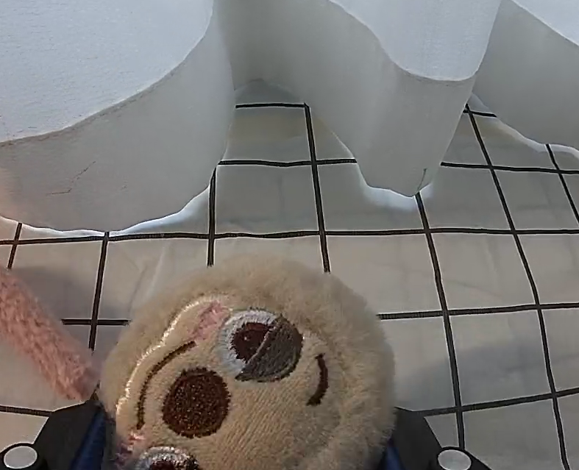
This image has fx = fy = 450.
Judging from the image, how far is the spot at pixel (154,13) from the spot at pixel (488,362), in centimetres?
17.8
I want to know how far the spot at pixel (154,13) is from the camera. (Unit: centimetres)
13.8
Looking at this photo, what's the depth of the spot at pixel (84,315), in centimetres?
16.6
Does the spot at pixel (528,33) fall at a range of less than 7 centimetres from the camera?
No.
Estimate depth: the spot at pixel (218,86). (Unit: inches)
7.6
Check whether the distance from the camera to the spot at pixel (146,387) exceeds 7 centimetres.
Yes.
